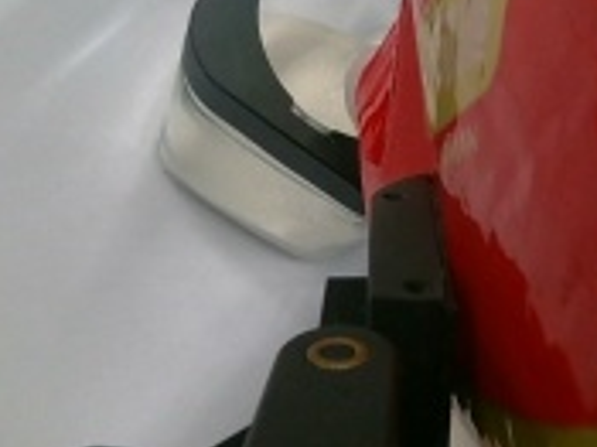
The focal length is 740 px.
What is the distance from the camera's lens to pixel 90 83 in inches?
9.71

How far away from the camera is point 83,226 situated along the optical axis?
23.7cm

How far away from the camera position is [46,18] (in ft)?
0.812

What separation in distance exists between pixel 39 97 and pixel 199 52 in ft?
0.302

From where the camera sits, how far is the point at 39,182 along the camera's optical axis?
0.236m

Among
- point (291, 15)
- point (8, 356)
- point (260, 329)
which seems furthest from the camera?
point (291, 15)

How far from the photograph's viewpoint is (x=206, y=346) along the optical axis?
239mm

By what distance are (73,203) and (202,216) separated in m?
0.039

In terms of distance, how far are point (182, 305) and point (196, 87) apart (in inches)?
3.37

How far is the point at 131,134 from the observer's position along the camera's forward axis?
24.7 centimetres

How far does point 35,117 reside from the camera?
24.0 centimetres

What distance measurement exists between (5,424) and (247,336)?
0.240 feet

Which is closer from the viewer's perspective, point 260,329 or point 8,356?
point 8,356

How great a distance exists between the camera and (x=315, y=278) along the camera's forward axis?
0.825ft

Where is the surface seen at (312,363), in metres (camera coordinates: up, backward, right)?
(-0.014, -0.075, 0.002)

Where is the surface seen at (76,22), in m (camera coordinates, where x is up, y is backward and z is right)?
(0.065, -0.250, -0.071)

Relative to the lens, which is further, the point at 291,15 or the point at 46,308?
the point at 291,15

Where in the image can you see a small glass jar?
(264, 141)
